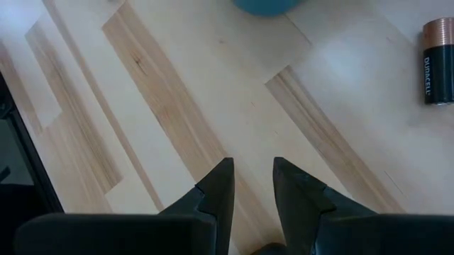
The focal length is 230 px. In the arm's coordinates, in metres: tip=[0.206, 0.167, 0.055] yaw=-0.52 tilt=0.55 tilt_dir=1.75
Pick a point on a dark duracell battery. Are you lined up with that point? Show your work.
Dark duracell battery: pixel (438, 28)
Going straight down, the gripper lands at: (274, 159)
Error right in the image: about 0.095 m
Error up in the image: about 0.078 m
Image right, in the arm's axes = (cos(yaw), sin(yaw)) = (cos(-0.52), sin(-0.52)) = (0.868, -0.497)
Image up, in the arm's axes = (-sin(yaw), cos(yaw)) = (0.497, 0.868)
Move = error right * image right + error up * image up = 0.095 * (0.868, -0.497) + 0.078 * (0.497, 0.868) = (0.121, 0.020) m
New position = tip + move = (0.206, 0.167) + (0.121, 0.020) = (0.327, 0.187) m
Distance to move = sqrt(0.121^2 + 0.020^2) = 0.123 m
Lined up (within 0.02 m)? 0.123 >= 0.02, so no
